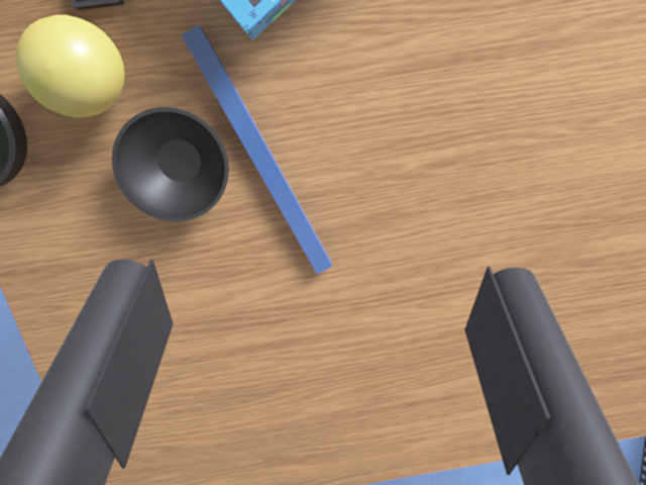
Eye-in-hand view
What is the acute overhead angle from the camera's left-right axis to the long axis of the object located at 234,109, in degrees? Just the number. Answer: 63
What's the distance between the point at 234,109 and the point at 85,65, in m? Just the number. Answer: 0.11
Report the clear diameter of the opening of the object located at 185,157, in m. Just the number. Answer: 0.08
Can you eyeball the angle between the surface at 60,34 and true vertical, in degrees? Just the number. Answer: 52
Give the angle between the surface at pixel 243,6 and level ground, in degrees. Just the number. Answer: 0
